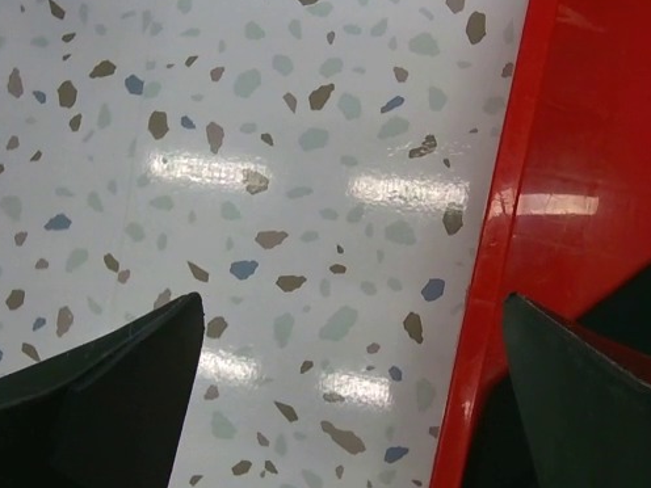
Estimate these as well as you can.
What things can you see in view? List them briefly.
A speckled white surface, a glossy red object, and two dark gripper fingers.
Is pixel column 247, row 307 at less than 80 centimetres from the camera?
Yes.
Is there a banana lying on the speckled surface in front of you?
No, there isn't.
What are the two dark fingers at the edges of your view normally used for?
They are normally used for gripping and holding objects.
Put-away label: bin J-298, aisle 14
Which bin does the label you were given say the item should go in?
Bin J-298.
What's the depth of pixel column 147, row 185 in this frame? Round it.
35 centimetres.
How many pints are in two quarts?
There are four pints in two quarts.
